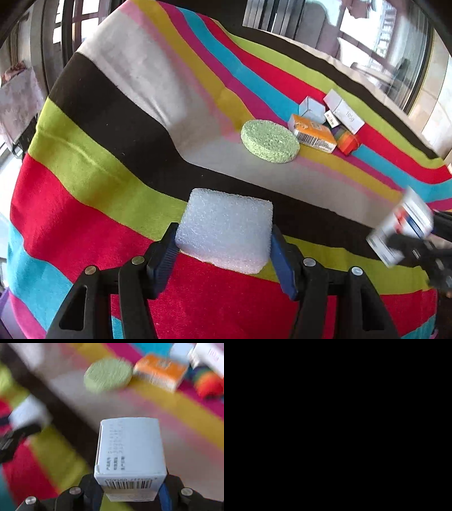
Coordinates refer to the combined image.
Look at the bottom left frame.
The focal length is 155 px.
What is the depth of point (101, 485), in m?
0.098
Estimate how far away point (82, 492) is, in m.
0.080
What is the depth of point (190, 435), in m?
0.185
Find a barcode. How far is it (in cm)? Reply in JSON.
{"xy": [128, 484], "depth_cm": 9.5}
